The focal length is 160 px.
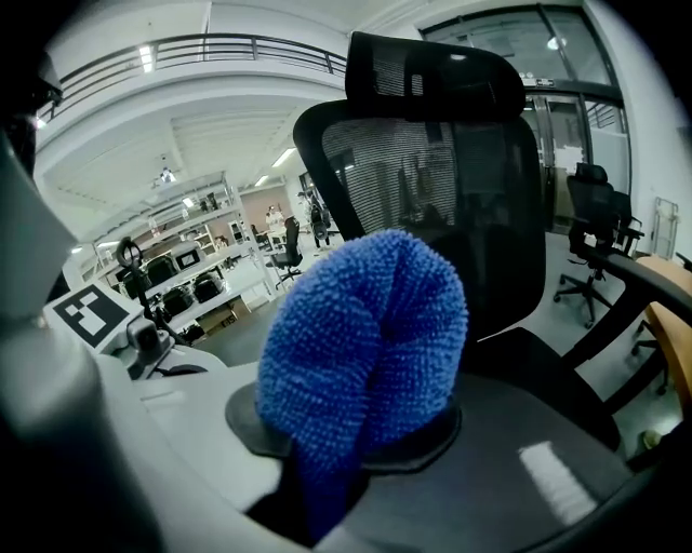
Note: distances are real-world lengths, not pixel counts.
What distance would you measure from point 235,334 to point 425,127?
1870mm

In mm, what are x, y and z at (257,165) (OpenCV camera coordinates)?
(-2454, -2926, 3734)

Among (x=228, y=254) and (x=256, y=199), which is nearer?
(x=228, y=254)

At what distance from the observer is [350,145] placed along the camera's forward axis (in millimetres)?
223

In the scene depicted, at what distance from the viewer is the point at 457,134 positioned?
20.7 centimetres

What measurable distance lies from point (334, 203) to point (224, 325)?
6.746ft

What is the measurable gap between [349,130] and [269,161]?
16.440ft

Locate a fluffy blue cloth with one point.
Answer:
(362, 347)

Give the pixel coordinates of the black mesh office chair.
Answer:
[455, 183]

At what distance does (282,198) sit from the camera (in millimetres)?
5243

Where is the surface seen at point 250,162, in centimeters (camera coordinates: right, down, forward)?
(-246.1, -278.7, 336.6)

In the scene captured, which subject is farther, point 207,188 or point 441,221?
point 207,188

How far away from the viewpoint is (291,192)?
5348 mm

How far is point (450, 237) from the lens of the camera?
24.4 cm

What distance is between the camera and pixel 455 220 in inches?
9.39

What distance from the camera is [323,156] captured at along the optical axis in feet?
0.724

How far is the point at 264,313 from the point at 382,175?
5.698ft

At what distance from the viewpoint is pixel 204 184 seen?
1398 millimetres

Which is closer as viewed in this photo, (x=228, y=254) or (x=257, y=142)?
(x=228, y=254)
